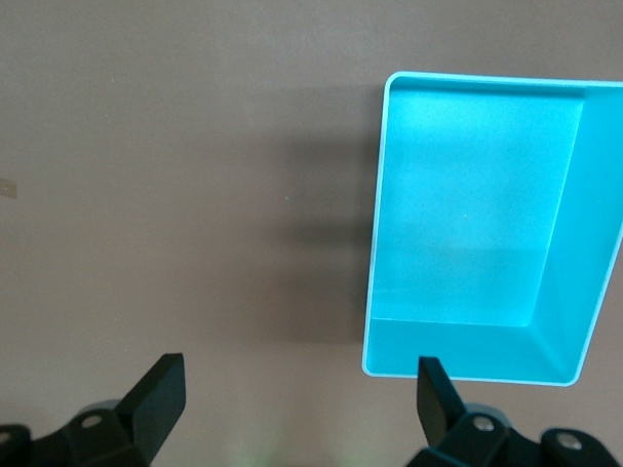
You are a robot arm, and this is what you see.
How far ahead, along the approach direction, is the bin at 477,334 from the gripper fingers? ~0.336 meters.
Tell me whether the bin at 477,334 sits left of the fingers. No.
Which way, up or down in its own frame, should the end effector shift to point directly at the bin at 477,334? Down.
